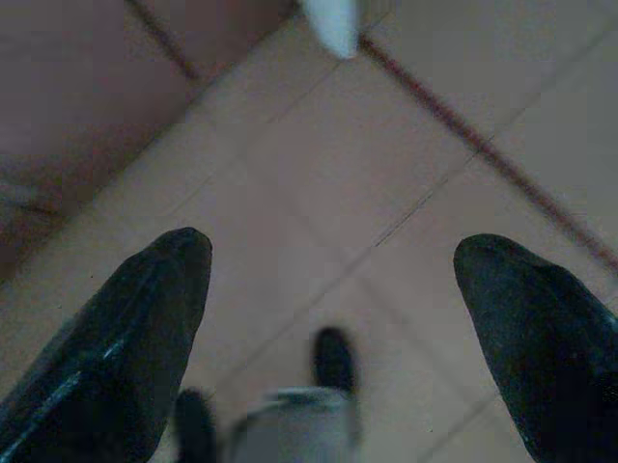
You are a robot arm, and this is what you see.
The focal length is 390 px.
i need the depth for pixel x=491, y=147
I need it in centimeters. 65.9 cm.
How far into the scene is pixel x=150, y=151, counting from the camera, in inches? 31.6 in.
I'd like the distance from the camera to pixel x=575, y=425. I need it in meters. 0.062 m.
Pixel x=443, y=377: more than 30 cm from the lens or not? Yes.
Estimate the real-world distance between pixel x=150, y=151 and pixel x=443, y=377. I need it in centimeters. 69.2 cm.
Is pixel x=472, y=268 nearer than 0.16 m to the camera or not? Yes.
